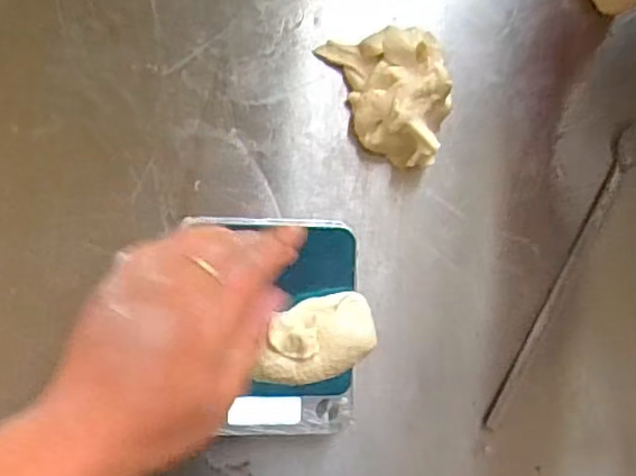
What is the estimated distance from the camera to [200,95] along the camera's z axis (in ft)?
1.33

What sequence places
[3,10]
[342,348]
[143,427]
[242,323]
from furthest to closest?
[3,10]
[342,348]
[242,323]
[143,427]

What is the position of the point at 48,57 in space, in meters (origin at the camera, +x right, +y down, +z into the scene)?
(-0.163, -0.109, 0.398)

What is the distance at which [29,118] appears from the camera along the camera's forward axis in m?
0.40

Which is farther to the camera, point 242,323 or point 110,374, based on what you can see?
point 242,323

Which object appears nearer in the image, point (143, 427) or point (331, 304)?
point (143, 427)

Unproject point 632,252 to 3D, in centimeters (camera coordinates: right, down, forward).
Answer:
(24.4, 1.1, 51.3)

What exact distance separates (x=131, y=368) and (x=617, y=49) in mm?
441

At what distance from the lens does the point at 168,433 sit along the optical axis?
263 millimetres

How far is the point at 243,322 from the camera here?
289 mm

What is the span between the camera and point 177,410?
263 millimetres

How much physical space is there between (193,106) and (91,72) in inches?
2.53

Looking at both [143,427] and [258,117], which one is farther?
[258,117]

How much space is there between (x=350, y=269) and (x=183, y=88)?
15.2cm

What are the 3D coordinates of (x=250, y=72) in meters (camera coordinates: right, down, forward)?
(-0.042, -0.102, 0.407)

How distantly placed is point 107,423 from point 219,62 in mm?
235

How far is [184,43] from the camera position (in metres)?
0.40

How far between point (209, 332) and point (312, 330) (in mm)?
90

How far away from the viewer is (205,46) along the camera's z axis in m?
0.40

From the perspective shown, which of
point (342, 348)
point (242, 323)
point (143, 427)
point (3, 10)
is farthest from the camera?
point (3, 10)

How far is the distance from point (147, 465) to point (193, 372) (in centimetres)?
4.0

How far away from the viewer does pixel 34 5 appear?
0.40 m

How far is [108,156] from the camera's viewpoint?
15.81 inches
